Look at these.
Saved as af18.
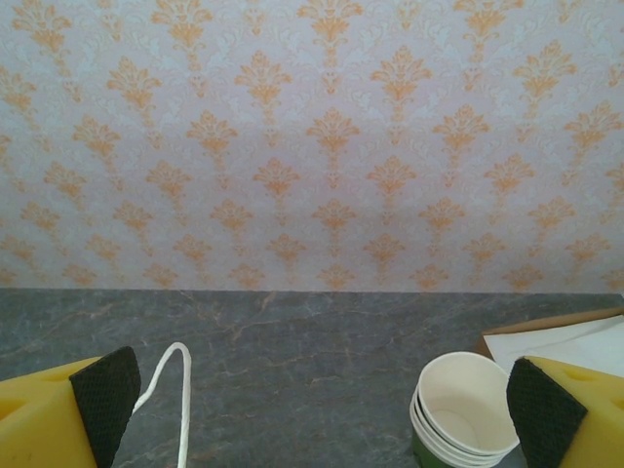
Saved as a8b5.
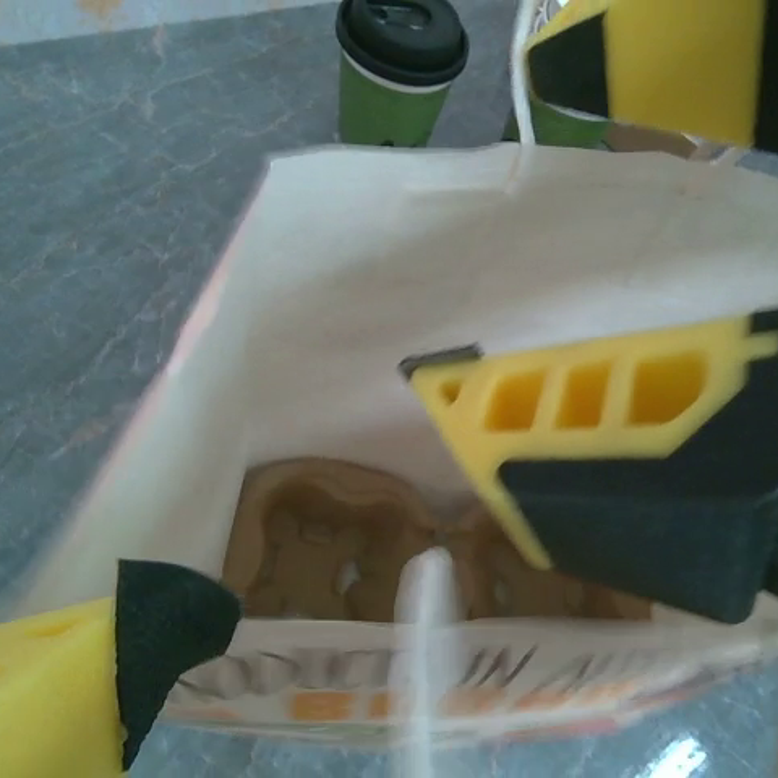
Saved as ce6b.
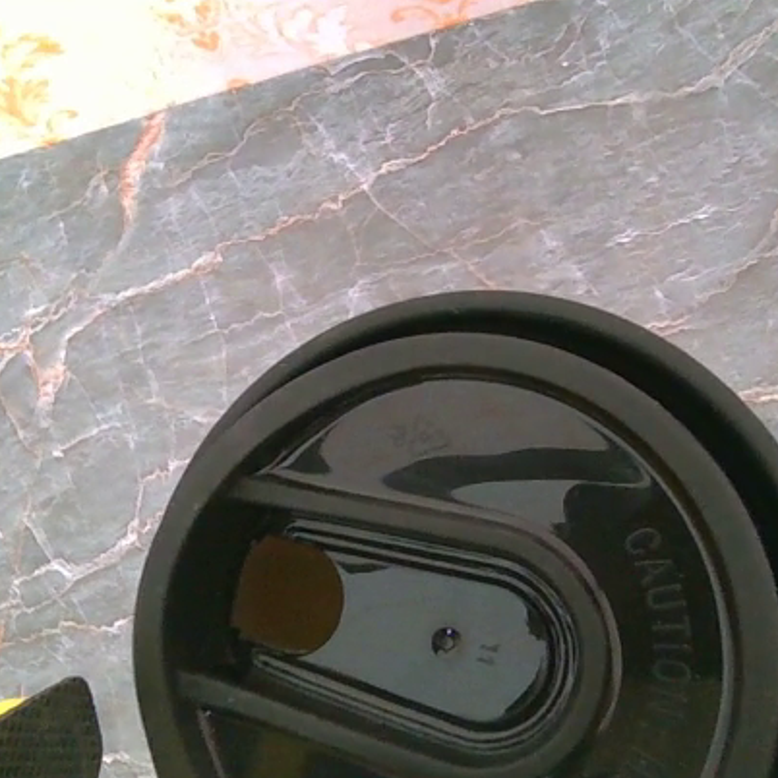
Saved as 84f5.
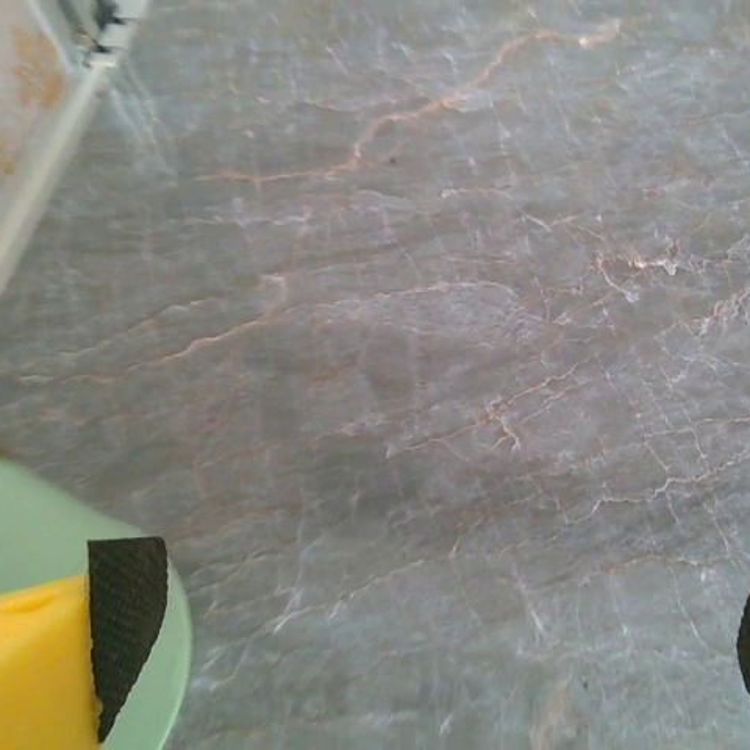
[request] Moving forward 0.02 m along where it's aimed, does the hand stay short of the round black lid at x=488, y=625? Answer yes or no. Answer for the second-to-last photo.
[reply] No
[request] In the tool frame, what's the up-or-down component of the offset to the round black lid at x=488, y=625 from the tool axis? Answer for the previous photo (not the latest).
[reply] 0.009 m up
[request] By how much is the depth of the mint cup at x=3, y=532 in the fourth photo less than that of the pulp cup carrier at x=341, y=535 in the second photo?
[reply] 0.206 m
